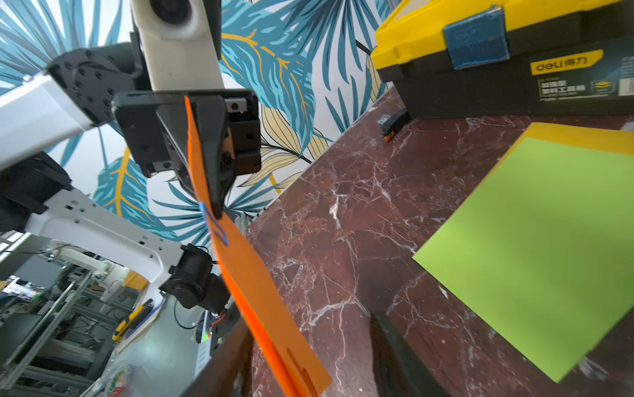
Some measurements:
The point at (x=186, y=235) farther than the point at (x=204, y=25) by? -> 61.2 cm
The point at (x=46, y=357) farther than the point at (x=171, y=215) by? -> 87.0 cm
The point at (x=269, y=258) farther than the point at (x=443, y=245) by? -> 22.6 cm
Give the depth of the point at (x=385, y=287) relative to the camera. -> 29.7 cm
